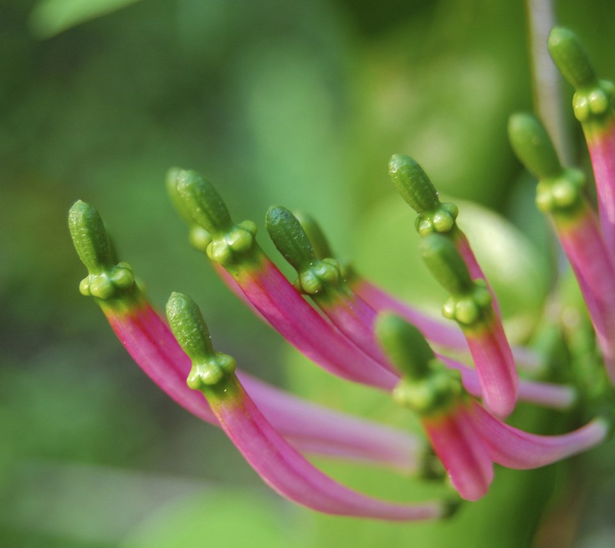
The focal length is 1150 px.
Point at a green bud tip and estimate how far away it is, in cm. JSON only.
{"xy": [197, 343], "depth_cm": 10.4}
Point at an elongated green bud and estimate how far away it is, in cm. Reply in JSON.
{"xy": [416, 368], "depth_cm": 9.1}
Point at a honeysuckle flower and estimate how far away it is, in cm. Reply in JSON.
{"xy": [266, 436], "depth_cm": 10.8}
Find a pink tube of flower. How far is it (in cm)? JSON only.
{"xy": [177, 365], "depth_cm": 11.3}
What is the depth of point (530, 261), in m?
0.153
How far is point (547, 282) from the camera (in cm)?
15.2
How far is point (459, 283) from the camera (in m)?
0.099
